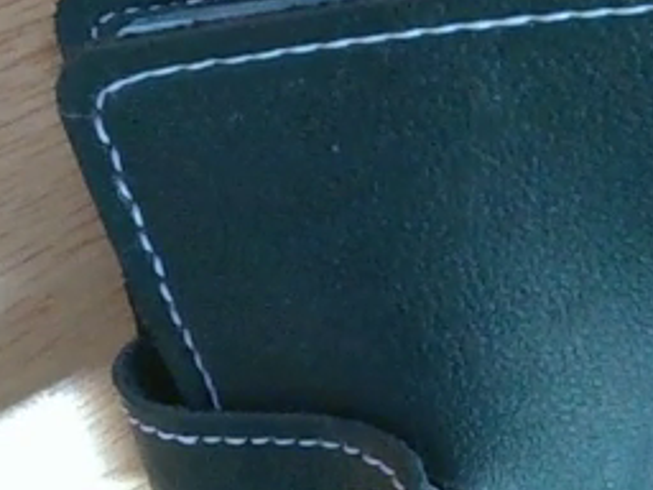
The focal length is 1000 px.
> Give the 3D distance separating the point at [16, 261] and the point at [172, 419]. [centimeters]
about 2.8 cm
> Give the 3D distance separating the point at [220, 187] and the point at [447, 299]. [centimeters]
about 2.3 cm
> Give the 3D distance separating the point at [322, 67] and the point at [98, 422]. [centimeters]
about 6.2 cm
